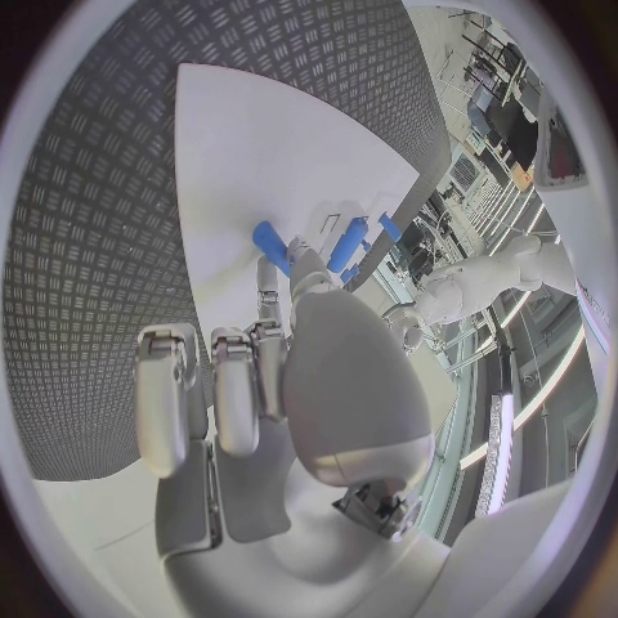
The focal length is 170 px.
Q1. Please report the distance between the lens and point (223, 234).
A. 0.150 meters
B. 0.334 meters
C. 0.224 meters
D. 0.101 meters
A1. D

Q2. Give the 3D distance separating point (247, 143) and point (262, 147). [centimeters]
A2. 0.9 centimeters

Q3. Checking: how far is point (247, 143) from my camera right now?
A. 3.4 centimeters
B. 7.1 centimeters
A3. B

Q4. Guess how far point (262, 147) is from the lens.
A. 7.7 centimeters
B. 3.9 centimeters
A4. A

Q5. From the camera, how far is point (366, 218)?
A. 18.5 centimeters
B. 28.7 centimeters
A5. A

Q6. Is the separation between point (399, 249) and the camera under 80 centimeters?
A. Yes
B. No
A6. B

